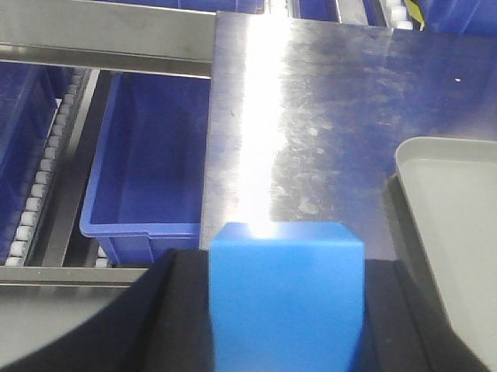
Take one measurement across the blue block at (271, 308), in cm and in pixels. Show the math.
Real span ≈ 3.3 cm
Opposite edges: (211, 308), (362, 308)
Span in the image = 362 - 211 = 151 px
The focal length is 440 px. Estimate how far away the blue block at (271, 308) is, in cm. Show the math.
Depth = focal length × real span / span in the image = 440 × 3.3 / 151 = 9.6 cm
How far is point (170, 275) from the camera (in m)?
0.106
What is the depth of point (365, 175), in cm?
34.9
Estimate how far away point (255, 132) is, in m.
0.369
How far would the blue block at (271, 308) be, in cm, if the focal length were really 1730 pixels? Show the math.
Depth = focal length × real span / span in the image = 1730 × 3.3 / 151 = 37.8 cm
